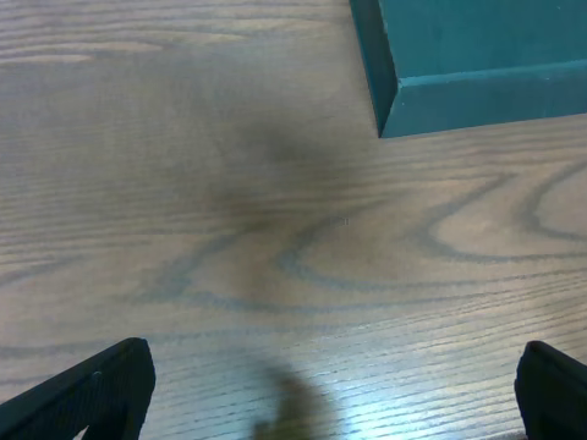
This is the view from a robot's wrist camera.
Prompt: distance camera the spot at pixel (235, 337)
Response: approximately 30.6 cm

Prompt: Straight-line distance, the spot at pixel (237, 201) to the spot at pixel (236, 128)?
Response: approximately 6.6 cm

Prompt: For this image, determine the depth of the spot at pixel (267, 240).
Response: approximately 32.5 cm

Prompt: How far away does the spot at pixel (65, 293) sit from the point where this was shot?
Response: approximately 32.0 cm

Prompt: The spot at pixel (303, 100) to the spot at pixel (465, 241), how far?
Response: approximately 18.6 cm

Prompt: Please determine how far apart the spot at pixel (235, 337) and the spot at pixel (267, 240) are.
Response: approximately 7.9 cm

